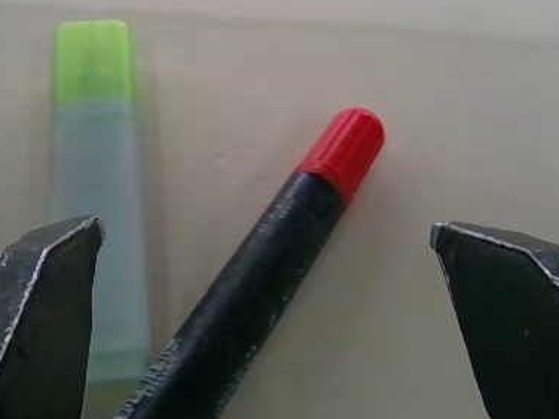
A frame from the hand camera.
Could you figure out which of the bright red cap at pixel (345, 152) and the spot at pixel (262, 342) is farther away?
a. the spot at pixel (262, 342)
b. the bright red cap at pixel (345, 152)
b.
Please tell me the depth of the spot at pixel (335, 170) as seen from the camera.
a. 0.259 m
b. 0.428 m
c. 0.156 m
c.
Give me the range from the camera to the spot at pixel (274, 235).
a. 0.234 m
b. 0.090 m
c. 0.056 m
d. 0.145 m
d.
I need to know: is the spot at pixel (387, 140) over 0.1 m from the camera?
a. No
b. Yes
b.
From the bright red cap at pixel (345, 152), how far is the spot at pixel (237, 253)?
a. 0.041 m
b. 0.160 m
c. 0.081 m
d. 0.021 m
a.
